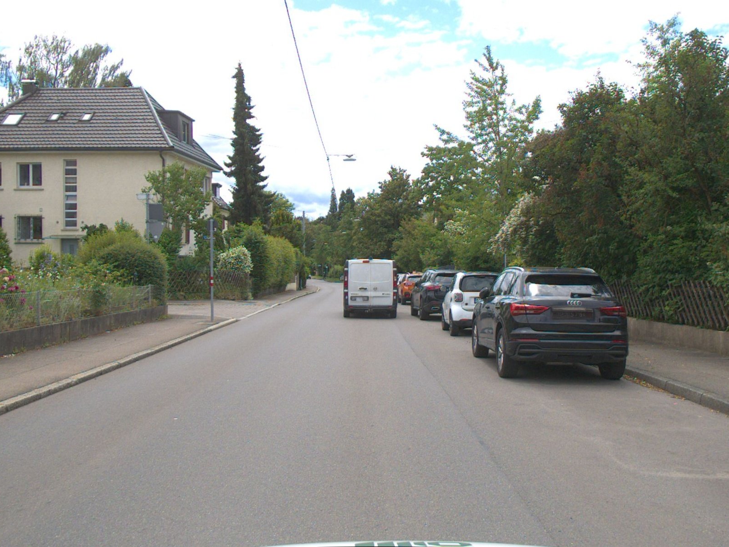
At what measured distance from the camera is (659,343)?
45.6 ft

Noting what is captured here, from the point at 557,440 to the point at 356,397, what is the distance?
9.02 feet

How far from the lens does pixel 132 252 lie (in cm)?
2193

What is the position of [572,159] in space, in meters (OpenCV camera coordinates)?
(5.16, -2.70, 18.14)

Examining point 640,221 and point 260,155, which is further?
point 260,155

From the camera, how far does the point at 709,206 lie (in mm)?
13847

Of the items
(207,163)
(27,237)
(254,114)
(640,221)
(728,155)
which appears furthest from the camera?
(254,114)

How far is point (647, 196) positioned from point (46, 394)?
11.0 m

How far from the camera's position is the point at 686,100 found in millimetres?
12845

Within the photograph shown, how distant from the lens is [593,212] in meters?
16.0

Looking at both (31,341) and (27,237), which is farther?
(27,237)

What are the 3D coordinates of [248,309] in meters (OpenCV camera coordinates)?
(-4.77, 1.41, 30.48)

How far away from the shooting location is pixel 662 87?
43.4 ft

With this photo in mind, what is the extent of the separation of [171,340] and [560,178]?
34.3 ft

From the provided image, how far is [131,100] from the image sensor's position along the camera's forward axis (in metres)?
42.1

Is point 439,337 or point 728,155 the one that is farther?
point 439,337

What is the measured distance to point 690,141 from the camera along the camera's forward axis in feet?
43.6

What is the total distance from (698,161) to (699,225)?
118cm

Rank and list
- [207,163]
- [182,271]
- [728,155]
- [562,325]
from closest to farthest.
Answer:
[562,325], [728,155], [182,271], [207,163]

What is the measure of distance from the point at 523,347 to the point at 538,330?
1.02ft

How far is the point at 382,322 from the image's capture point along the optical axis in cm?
2205

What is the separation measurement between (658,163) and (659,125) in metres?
1.35

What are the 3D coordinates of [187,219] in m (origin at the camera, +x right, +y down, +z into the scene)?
(-8.60, -2.53, 35.98)
